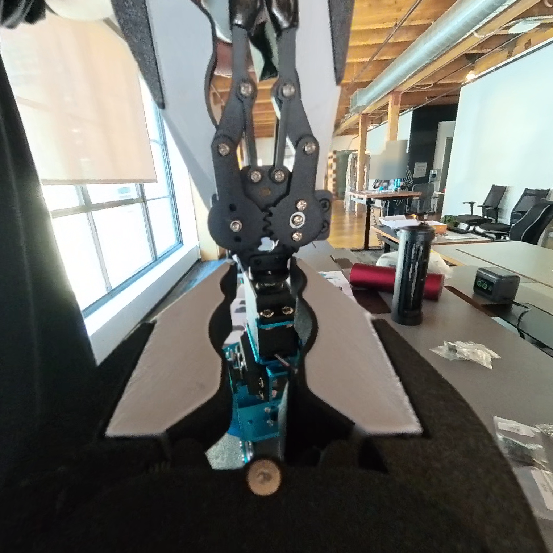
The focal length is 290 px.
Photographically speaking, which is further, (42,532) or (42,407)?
(42,407)

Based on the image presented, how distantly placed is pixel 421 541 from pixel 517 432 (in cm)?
38.7

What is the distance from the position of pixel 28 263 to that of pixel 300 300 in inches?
8.73

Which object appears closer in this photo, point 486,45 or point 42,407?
point 42,407

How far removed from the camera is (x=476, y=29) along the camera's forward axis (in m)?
3.795

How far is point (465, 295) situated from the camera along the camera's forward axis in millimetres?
688

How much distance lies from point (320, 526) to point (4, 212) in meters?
0.254

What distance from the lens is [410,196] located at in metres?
4.111

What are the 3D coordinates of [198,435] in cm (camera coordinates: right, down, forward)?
(-1.9, 3.8, 6.6)

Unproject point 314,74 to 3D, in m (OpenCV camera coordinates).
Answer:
(0.016, -0.090, 0.138)

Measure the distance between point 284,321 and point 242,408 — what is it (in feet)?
0.318

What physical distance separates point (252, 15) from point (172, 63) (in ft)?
0.124

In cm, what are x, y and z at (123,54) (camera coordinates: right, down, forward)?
(-151.2, -214.6, 292.3)

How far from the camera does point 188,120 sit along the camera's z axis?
0.135 m

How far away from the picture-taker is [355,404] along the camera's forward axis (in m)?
0.067

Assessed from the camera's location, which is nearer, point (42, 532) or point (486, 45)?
point (42, 532)

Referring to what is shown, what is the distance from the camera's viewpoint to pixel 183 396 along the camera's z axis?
0.068m

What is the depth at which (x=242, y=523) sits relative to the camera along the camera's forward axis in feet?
0.143

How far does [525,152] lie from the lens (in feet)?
16.282

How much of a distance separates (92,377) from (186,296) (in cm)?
4.0

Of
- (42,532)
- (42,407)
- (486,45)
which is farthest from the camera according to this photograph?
(486,45)

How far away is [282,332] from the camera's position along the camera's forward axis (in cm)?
14.6

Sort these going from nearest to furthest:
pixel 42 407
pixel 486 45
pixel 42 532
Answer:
pixel 42 532
pixel 42 407
pixel 486 45
